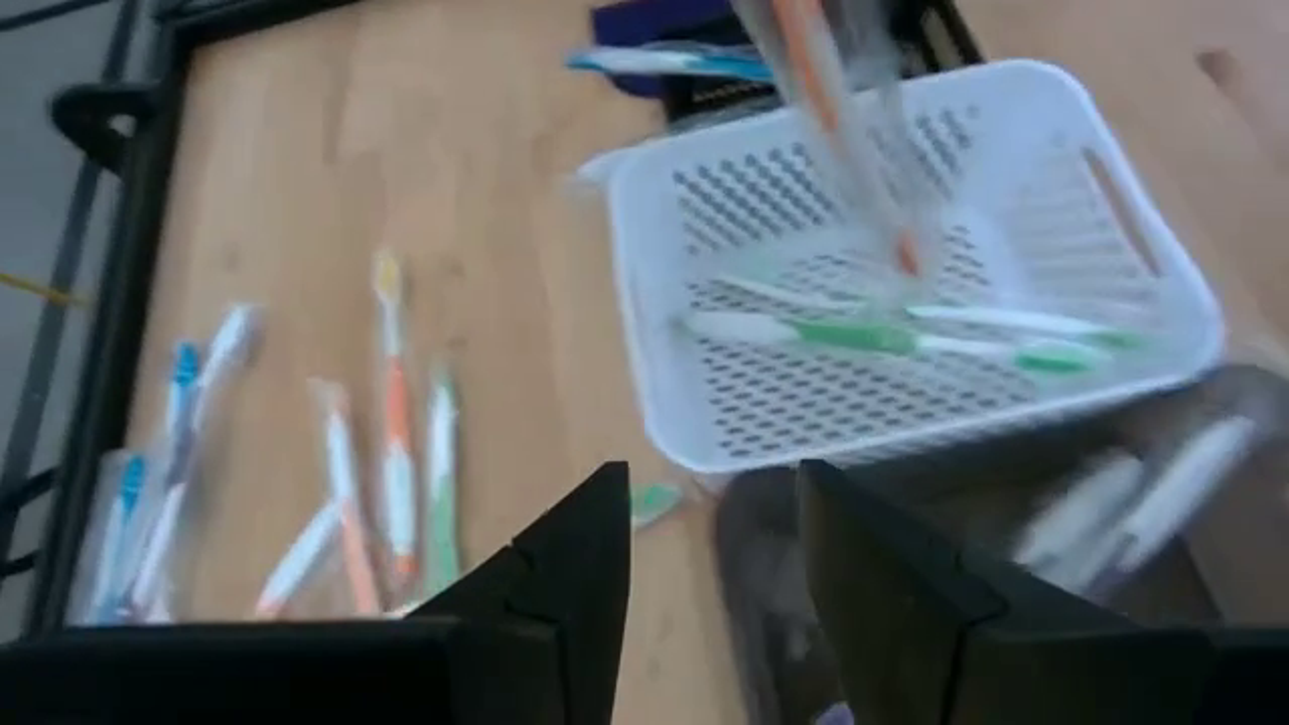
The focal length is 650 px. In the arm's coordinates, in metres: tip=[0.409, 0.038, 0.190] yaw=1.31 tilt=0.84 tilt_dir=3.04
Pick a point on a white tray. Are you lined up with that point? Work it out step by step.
White tray: pixel (645, 224)
Spot straight below the gripper: (750, 616)
Gap right in the picture ≈ -0.033 m
Gap up in the picture ≈ 0.160 m
Picture right, in the arm's axes = (cos(yaw), sin(yaw)) = (cos(1.31), sin(1.31)) = (0.258, 0.966)
Picture up, in the arm's axes = (-sin(yaw), cos(yaw)) = (-0.966, 0.258)
Move = gap right × picture right + gap up × picture up = -0.033 × (0.258, 0.966) + 0.160 × (-0.966, 0.258) = (-0.163, 0.009) m
Target = tip + move = (0.409, 0.038) + (-0.163, 0.009) = (0.246, 0.047) m
Length of the move = √((-0.163)² + 0.009²) = 0.163 m
Lined up (within 0.02 m)? 0.163 ≥ 0.02, so no
